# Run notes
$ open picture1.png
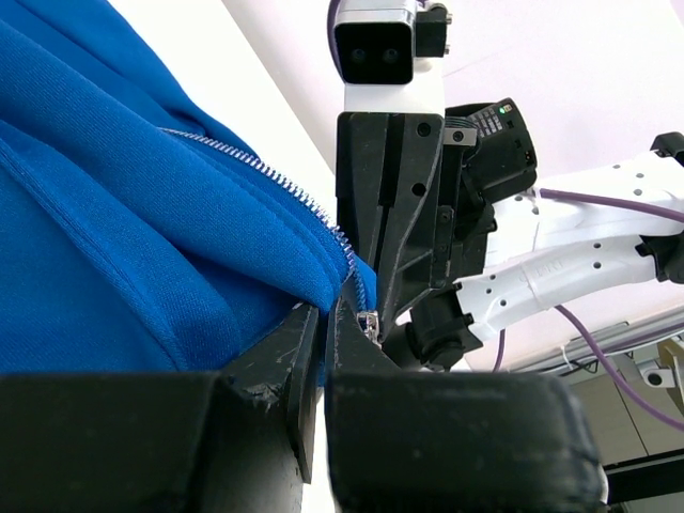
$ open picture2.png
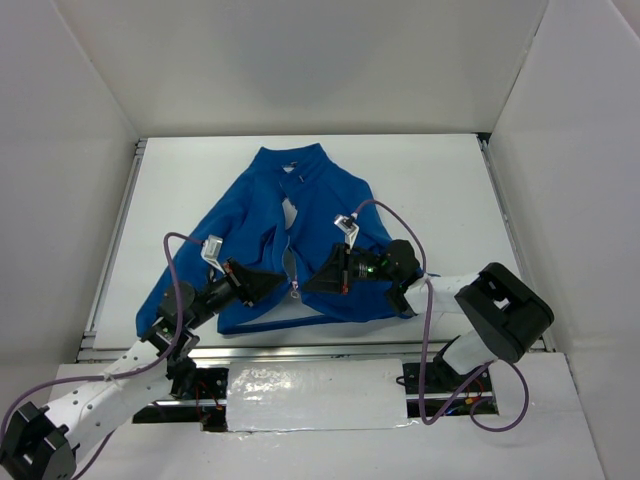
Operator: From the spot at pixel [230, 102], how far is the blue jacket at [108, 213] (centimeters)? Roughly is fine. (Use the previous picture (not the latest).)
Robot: 51 centimeters
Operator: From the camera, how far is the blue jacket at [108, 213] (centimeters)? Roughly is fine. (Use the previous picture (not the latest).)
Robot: 14 centimeters
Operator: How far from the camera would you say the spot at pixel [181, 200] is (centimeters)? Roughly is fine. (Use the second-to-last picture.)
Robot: 14 centimeters
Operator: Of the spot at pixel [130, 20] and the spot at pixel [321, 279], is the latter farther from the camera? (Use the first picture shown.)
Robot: no
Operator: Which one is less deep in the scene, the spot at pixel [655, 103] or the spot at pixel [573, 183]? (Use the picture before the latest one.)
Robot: the spot at pixel [573, 183]
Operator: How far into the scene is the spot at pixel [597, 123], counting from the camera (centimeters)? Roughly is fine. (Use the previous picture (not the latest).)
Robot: 65 centimeters
